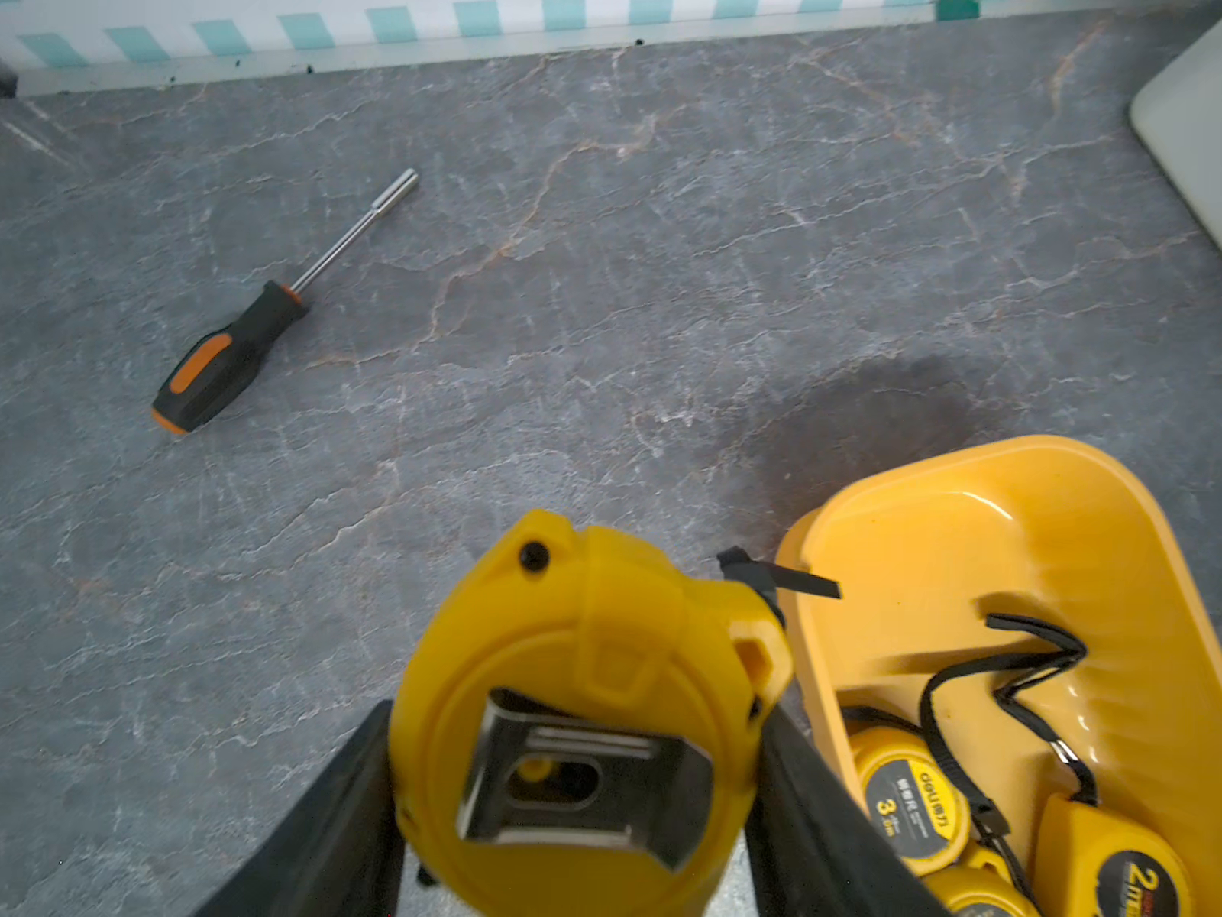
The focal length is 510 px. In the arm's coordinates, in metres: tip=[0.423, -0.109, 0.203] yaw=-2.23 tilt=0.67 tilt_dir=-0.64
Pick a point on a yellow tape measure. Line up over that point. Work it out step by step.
Yellow tape measure: pixel (583, 628)
Where the gripper would land: (569, 735)
Gap right in the image ≈ 0.003 m
Gap up in the image ≈ 0.021 m
Image right, in the arm's axes = (cos(yaw), sin(yaw)) = (cos(-2.23), sin(-2.23)) = (-0.612, -0.790)
Image up, in the arm's axes = (-sin(yaw), cos(yaw)) = (0.790, -0.612)
Move = gap right * image right + gap up * image up = 0.003 * (-0.612, -0.790) + 0.021 * (0.790, -0.612) = (0.015, -0.015) m
Target = tip + move = (0.423, -0.109) + (0.015, -0.015) = (0.438, -0.124) m
Length of the move = sqrt(0.015^2 + (-0.015)^2) = 0.021 m
Lined up already (within 0.02 m)? 0.021 >= 0.02, so no
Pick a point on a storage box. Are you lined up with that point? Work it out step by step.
Storage box: pixel (1129, 510)
Where the gripper would land: (569, 735)
Gap right in the image ≈ 0.245 m
Gap up in the image ≈ 0.048 m
Image right, in the arm's axes = (cos(yaw), sin(yaw)) = (cos(-2.23), sin(-2.23)) = (-0.612, -0.790)
Image up, in the arm's axes = (-sin(yaw), cos(yaw)) = (0.790, -0.612)
Move = gap right * image right + gap up * image up = 0.245 * (-0.612, -0.790) + 0.048 * (0.790, -0.612) = (-0.112, -0.223) m
Target = tip + move = (0.423, -0.109) + (-0.112, -0.223) = (0.311, -0.332) m
Length of the move = sqrt((-0.112)^2 + (-0.223)^2) = 0.250 m
Lined up (within 0.02 m)? 0.250 >= 0.02, so no
